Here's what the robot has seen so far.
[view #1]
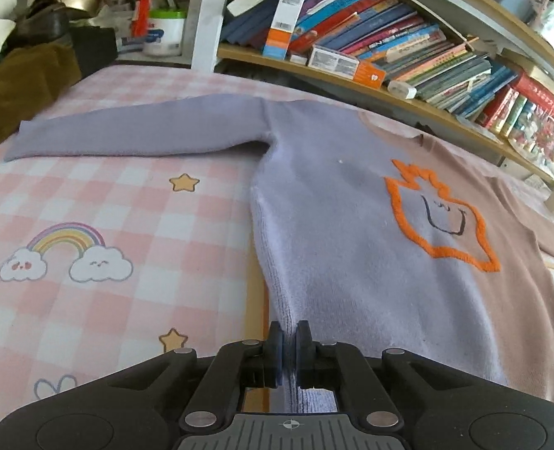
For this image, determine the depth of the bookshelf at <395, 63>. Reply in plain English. Its depth is about 54.9 cm.
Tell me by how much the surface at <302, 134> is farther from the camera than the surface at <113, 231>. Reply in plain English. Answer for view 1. That's about 13.6 cm.
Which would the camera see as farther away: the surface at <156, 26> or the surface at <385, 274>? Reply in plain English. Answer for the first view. Farther: the surface at <156, 26>
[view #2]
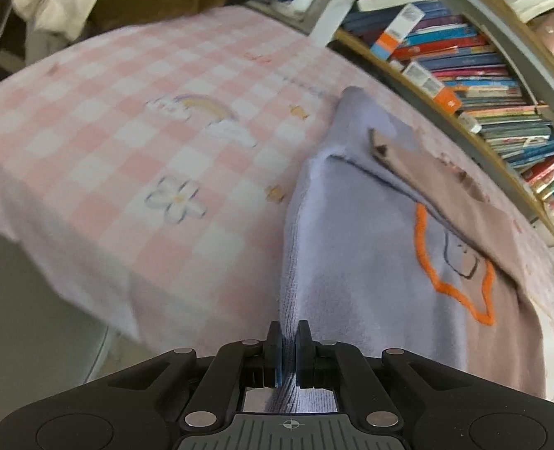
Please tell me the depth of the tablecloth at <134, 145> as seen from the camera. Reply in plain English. Depth: 20.9 cm.
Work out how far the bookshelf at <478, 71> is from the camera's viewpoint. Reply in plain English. I'd say 52.5 cm.
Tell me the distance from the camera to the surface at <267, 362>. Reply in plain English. About 9.1 cm.
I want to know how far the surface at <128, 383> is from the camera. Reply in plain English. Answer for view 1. That's 6.9 cm.
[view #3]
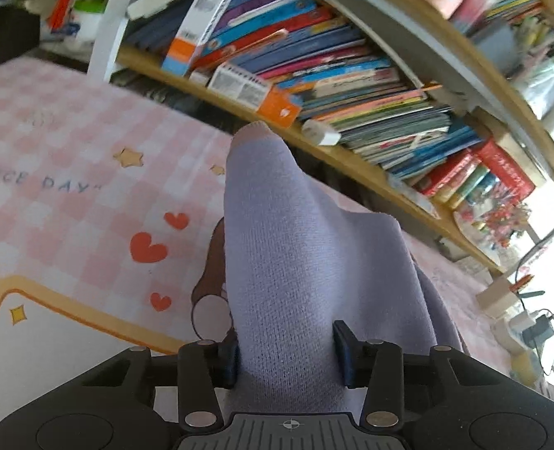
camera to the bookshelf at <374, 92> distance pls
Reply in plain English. Approximately 48.1 cm.
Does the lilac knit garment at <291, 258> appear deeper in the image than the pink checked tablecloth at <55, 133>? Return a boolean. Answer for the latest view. false
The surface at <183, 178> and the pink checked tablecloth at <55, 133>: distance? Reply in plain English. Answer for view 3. Approximately 16.7 cm.
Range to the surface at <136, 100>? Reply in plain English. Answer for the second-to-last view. 23.8 cm, roughly.
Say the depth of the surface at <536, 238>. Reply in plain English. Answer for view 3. Looks like 53.2 cm.
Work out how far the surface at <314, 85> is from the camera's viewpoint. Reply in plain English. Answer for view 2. It's roughly 40.2 cm from the lens.
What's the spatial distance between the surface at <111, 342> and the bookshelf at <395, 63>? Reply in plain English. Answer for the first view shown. That's roughly 66.1 cm.
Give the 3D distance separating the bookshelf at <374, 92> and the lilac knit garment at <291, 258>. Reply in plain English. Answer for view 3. About 46.2 cm apart.
